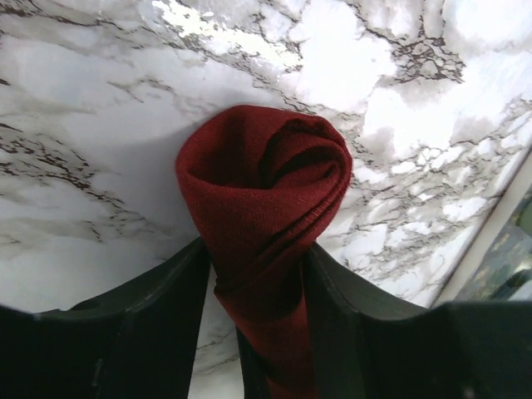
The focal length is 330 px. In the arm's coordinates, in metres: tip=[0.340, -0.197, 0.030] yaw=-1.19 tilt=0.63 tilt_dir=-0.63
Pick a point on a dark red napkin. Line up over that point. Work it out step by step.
Dark red napkin: pixel (262, 178)
Going straight down, the gripper lands at: (254, 244)
Error right in the picture ≈ 0.005 m
Error up in the picture ≈ 0.032 m
Picture right, in the arm's axes = (cos(yaw), sin(yaw)) = (cos(-1.19), sin(-1.19)) = (0.372, -0.928)
Picture up, in the arm's axes = (-sin(yaw), cos(yaw)) = (0.928, 0.372)
Move = error right × picture right + error up × picture up = 0.005 × (0.372, -0.928) + 0.032 × (0.928, 0.372) = (0.032, 0.007) m
New position = tip + move = (0.340, -0.197) + (0.032, 0.007) = (0.372, -0.190) m
Length of the move = √(0.032² + 0.007²) = 0.033 m
Lined up already (within 0.02 m)? 0.033 ≥ 0.02, so no
